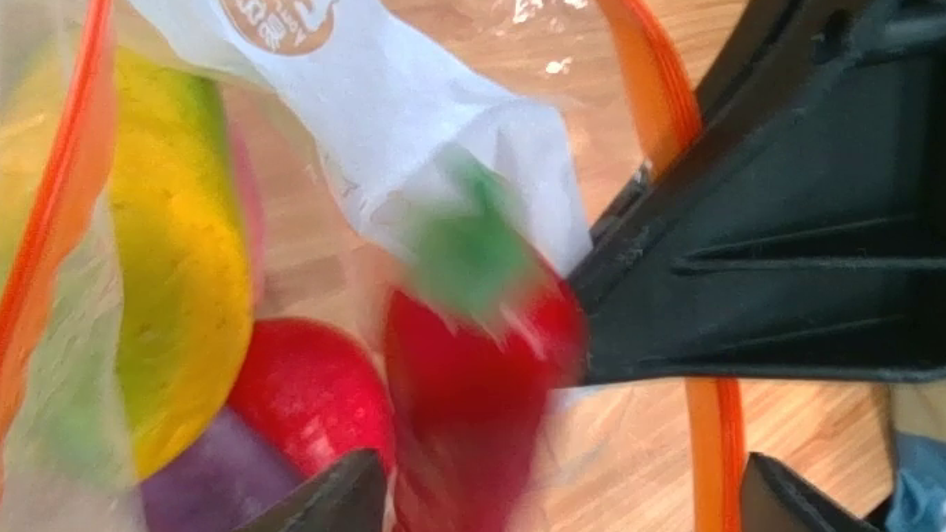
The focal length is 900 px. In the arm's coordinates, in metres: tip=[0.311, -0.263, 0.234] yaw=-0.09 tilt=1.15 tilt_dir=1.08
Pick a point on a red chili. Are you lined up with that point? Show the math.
Red chili: pixel (483, 319)
Where the gripper would land if it went straight down: (473, 472)
Error right in the image ≈ -0.007 m
Error up in the image ≈ 0.026 m
Image right, in the arm's axes = (cos(yaw), sin(yaw)) = (cos(-0.09), sin(-0.09)) = (0.996, -0.090)
Image up, in the arm's axes = (-sin(yaw), cos(yaw)) = (0.090, 0.996)
Move = error right × image right + error up × image up = -0.007 × (0.996, -0.090) + 0.026 × (0.090, 0.996) = (-0.005, 0.027) m
New position = tip + move = (0.311, -0.263) + (-0.005, 0.027) = (0.306, -0.236) m
Length of the move = √((-0.005)² + 0.027²) = 0.027 m
Lined up (within 0.02 m)? 0.027 ≥ 0.02, so no
